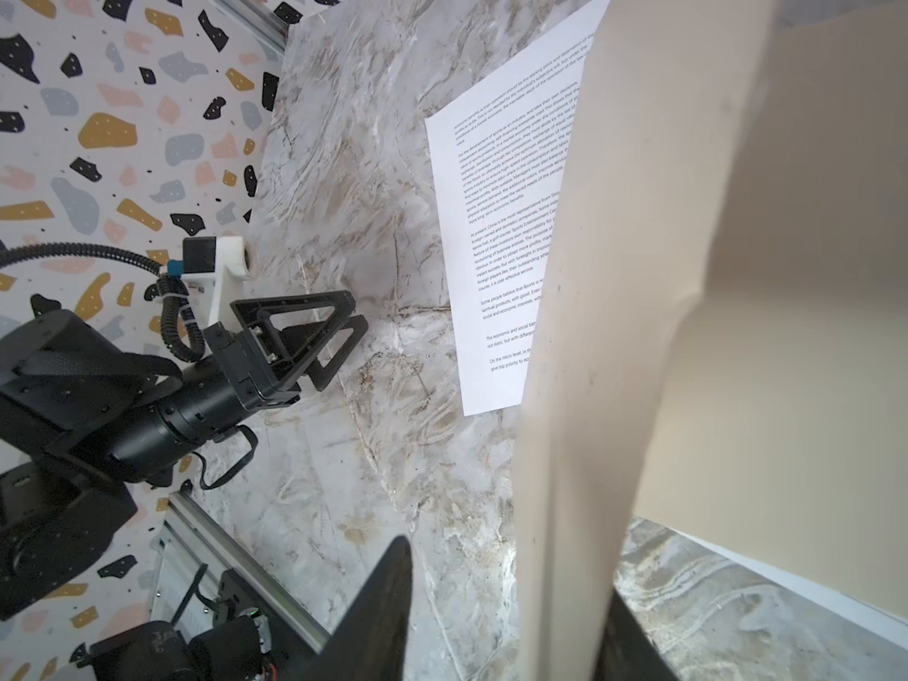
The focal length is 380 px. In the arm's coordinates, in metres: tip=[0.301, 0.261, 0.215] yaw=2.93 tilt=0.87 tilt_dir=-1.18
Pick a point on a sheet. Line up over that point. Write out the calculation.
Sheet: pixel (500, 133)
Going straight down, the gripper lands at: (645, 473)
Offset right in the image ~ -0.102 m
Offset up in the image ~ 0.279 m
Image right, in the arm's axes = (cos(yaw), sin(yaw)) = (cos(2.93), sin(2.93)) = (-0.978, 0.210)
Image up, in the arm's axes = (-sin(yaw), cos(yaw)) = (-0.210, -0.978)
Move = offset right * image right + offset up * image up = -0.102 * (-0.978, 0.210) + 0.279 * (-0.210, -0.978) = (0.041, -0.294) m
Goal = tip + move = (0.301, 0.261) + (0.041, -0.294) = (0.342, -0.033) m
Length of the move = sqrt(0.041**2 + (-0.294)**2) = 0.297 m
Lined up to begin with (within 0.02 m)? 0.297 >= 0.02, so no
